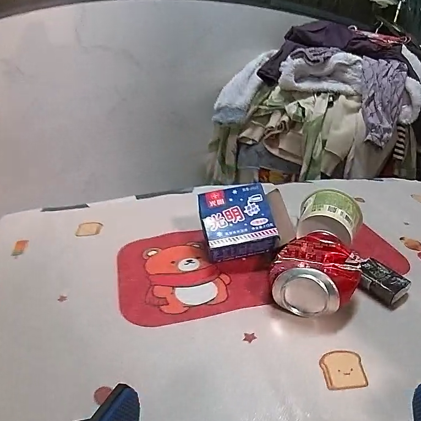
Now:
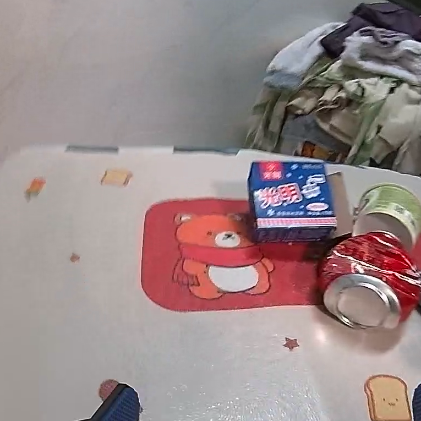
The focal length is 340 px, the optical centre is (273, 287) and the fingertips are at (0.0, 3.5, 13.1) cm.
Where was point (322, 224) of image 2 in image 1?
[265, 235]
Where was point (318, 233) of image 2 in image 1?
[265, 245]
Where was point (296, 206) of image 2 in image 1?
[241, 225]
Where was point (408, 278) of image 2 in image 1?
[347, 265]
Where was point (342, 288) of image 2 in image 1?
[284, 283]
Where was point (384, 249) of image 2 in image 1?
[323, 245]
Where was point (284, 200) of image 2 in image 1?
[230, 221]
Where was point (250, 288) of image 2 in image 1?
[211, 299]
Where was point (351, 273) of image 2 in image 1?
[292, 269]
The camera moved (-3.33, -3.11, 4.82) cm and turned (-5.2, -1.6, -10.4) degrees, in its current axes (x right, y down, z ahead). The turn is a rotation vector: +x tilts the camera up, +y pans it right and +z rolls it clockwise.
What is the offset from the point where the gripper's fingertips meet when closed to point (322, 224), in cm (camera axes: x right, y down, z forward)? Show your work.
In image 1: (265, 235)
Lens distortion: small
Corrected for the turn = (265, 235) rotated by (5.2, 1.6, 10.4) degrees = (287, 203)
Parallax in x = 287 - 322 = -35 px
Pixels from centre = 287 - 273 = 14 px
Depth = (focal length × move right - pixels from centre × move ahead) / parallax = (340 × (-3.33) - 14 × 4.82) / (-35) = (-1132.2 - 67.48) / (-35) = -1199.68 / (-35) = 34.3 cm
Right of the camera ≈ 5.0 cm
Down from the camera ≈ -6.5 cm
Offset = (right, down, depth) - fingertips = (5.0, -6.5, 34.3) - (0.0, 3.5, 13.1) = (5.0, -10.0, 21.2) cm
Between the fingers? no
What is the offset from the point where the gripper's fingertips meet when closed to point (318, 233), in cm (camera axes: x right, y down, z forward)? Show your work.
In image 1: (265, 245)
Lens distortion: small
Corrected for the turn = (265, 245) rotated by (5.2, 1.6, 10.4) degrees = (285, 213)
Parallax in x = 285 - 318 = -33 px
Pixels from centre = 285 - 273 = 12 px
Depth = (focal length × move right - pixels from centre × move ahead) / parallax = (340 × (-3.33) - 12 × 4.82) / (-33) = (-1132.2 - 57.84) / (-33) = -1190.04 / (-33) = 36.1 cm
Right of the camera = (x - centre x) × depth / focal length = (318 - 273) × 36.1 / 340 = 4.8 cm
Down from the camera = (y - centre y) × depth / focal length = (233 - 287) × 36.1 / 340 = -5.7 cm
Offset = (right, down, depth) - fingertips = (4.8, -5.7, 36.1) - (0.0, 3.5, 13.1) = (4.8, -9.2, 23.0) cm
Between the fingers? no
